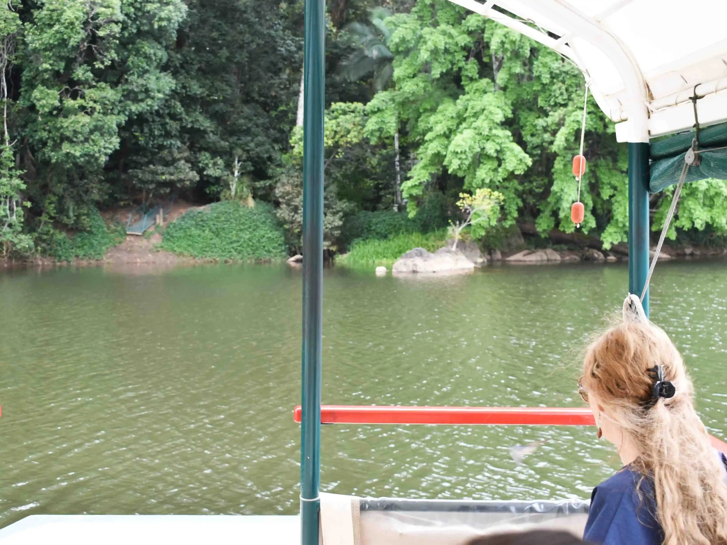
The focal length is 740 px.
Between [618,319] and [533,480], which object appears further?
[533,480]

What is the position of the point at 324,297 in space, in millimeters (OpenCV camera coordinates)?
(-620, 403, 11800)

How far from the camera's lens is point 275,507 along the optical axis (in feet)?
14.5

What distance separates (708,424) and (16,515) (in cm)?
499

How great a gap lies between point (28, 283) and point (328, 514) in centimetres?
1353

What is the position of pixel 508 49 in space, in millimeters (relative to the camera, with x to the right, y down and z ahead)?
(3163, -4862, 16048)

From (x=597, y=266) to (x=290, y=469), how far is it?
12558 mm

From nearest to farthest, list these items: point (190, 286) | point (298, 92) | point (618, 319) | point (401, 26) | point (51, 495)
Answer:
1. point (618, 319)
2. point (51, 495)
3. point (190, 286)
4. point (401, 26)
5. point (298, 92)

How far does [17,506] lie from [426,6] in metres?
15.2

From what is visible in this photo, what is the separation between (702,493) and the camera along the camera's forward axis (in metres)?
1.04

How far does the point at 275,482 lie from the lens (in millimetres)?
4737

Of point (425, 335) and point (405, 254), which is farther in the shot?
point (405, 254)

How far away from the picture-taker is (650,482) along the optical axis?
105 cm

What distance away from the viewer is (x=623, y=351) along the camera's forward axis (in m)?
1.10

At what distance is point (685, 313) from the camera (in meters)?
9.91

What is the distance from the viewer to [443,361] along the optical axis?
7785mm

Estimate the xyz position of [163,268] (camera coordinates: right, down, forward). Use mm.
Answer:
(-4652, -85, 17146)

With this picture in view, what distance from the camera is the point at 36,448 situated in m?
5.31

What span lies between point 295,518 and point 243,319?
7497 mm

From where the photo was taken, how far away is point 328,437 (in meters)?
5.63

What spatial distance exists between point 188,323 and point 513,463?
19.3 feet

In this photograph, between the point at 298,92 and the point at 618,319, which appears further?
the point at 298,92

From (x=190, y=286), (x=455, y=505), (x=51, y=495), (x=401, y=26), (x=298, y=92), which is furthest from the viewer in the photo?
(x=298, y=92)
